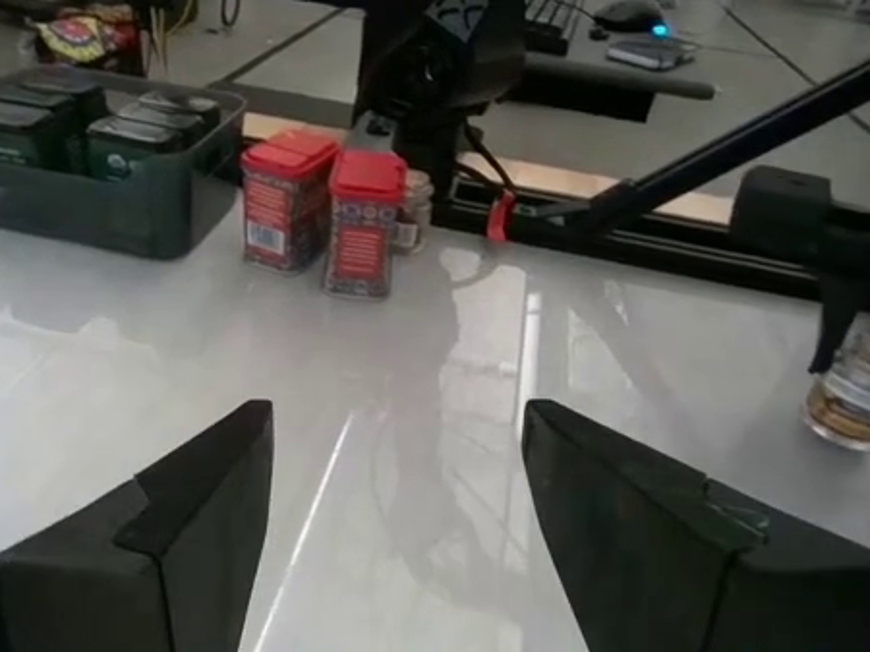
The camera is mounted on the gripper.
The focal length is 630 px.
With the gripper as reference, the jar at (861, 399) sits to the right.
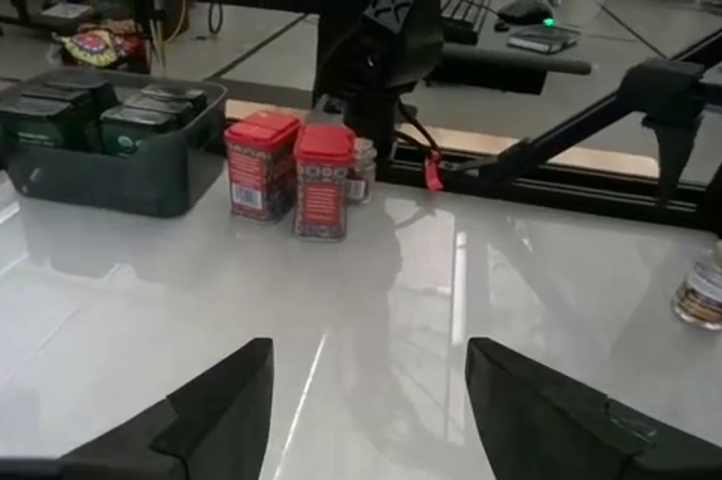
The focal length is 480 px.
With the gripper as reference, the jar at (713, 292) sits to the right.
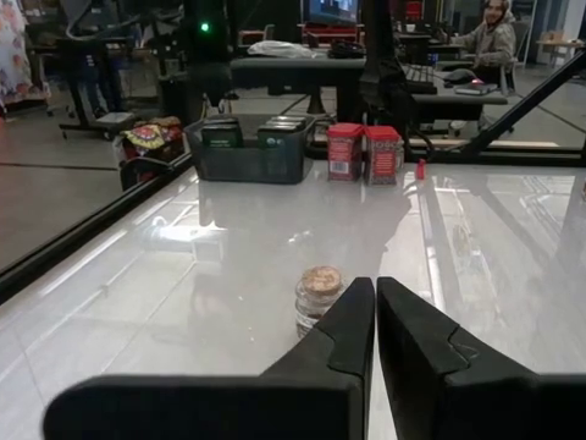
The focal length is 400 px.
With the gripper as reference, the cork-topped jar at (320, 286) sits to the left.
